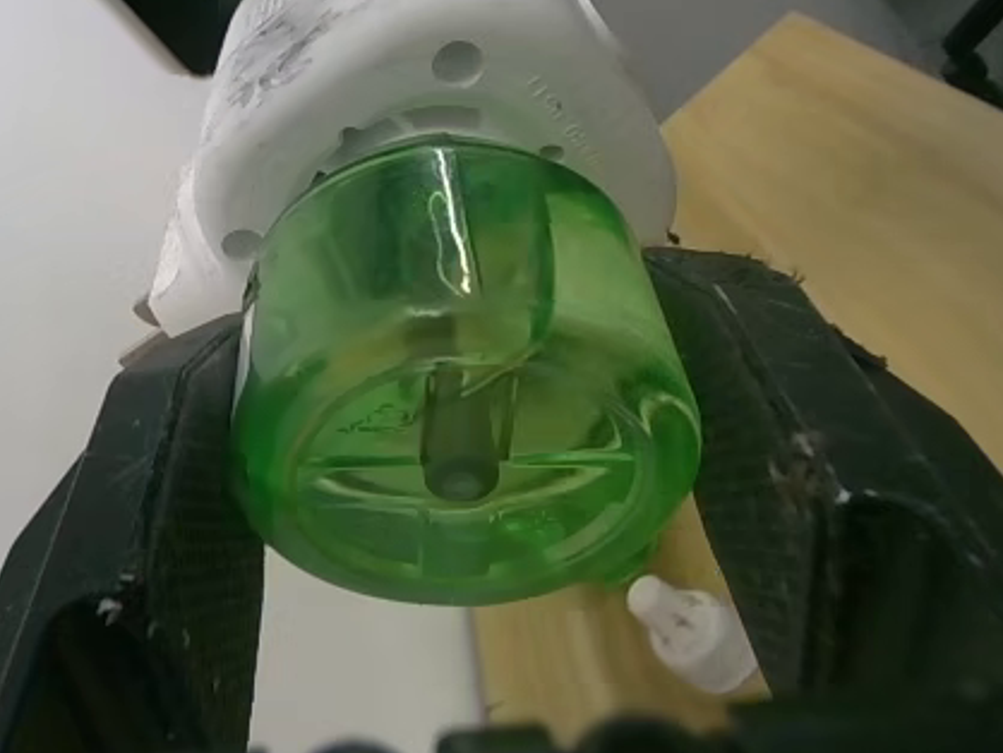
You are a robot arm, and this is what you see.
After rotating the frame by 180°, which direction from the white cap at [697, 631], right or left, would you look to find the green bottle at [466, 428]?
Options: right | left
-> right
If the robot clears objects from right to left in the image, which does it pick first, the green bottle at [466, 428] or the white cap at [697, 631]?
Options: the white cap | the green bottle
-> the white cap
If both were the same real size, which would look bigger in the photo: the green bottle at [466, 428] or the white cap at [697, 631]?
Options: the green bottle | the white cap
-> the green bottle
